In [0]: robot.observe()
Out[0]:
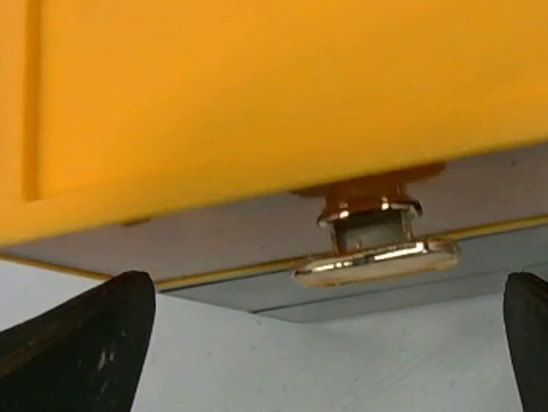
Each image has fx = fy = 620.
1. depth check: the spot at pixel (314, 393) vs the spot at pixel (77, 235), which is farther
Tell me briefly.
Looks like the spot at pixel (314, 393).
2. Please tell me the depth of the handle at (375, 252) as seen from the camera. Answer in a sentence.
Its depth is about 0.136m.
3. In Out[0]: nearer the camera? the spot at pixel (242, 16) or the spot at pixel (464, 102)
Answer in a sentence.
It's the spot at pixel (464, 102).
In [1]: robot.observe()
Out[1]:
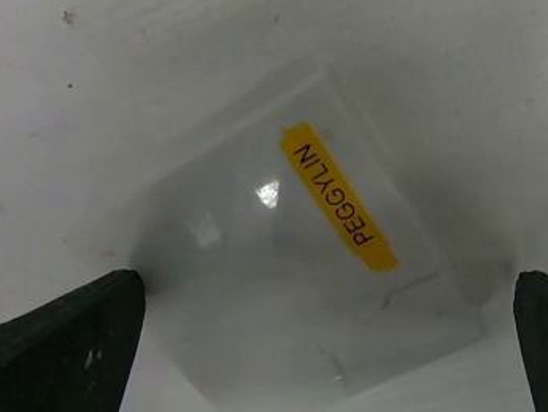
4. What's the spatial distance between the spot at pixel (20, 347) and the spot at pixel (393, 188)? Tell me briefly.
approx 0.085m
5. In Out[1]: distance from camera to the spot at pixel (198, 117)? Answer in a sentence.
It's roughly 0.149m from the lens.
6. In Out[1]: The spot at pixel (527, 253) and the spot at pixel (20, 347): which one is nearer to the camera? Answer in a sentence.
The spot at pixel (20, 347) sits closer.
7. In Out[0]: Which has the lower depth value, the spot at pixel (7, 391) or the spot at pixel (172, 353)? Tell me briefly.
The spot at pixel (7, 391), by the look of it.
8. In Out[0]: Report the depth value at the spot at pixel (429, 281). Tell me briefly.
Close to 0.249m.
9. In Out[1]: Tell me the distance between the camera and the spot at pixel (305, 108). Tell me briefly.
0.143m.
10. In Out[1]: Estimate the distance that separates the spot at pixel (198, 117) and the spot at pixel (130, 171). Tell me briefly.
Roughly 0.023m in a straight line.
